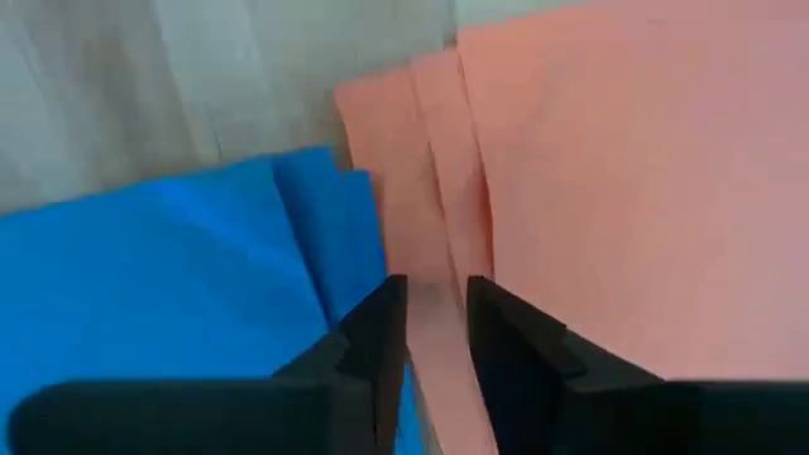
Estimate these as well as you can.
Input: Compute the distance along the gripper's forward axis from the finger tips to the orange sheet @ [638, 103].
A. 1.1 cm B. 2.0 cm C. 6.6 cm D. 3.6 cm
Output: D.
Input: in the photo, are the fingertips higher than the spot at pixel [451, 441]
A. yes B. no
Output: A.
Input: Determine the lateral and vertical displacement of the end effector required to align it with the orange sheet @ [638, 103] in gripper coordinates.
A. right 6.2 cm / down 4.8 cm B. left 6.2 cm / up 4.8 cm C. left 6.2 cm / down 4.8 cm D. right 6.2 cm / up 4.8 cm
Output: D.
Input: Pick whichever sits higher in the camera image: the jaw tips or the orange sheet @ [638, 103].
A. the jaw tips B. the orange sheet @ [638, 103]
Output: B.
